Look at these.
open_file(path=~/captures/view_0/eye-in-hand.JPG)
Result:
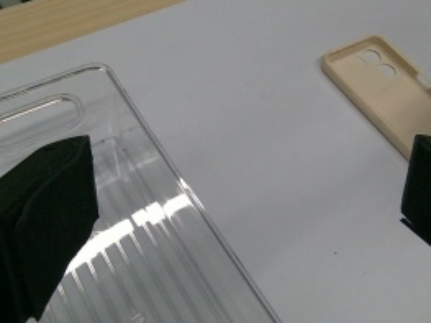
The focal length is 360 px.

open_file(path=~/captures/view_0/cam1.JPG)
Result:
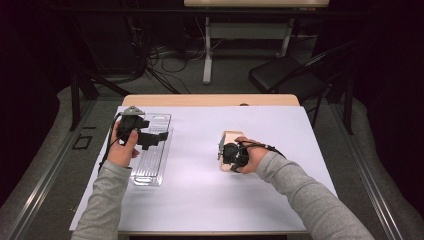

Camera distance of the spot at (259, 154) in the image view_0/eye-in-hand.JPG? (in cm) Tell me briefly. About 27.9 cm from the camera.
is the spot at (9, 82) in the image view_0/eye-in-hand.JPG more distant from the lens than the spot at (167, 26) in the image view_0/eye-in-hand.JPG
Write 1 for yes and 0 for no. 0
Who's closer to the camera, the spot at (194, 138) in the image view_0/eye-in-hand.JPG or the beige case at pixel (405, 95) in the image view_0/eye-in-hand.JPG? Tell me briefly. The spot at (194, 138) in the image view_0/eye-in-hand.JPG is nearer.
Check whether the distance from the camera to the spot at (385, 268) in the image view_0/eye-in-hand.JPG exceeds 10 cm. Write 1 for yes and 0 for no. 1
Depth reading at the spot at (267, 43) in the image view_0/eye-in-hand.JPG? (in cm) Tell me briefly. Somewhere near 34.5 cm.
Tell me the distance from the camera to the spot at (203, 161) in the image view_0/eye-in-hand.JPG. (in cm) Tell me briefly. Estimated at 27.0 cm.
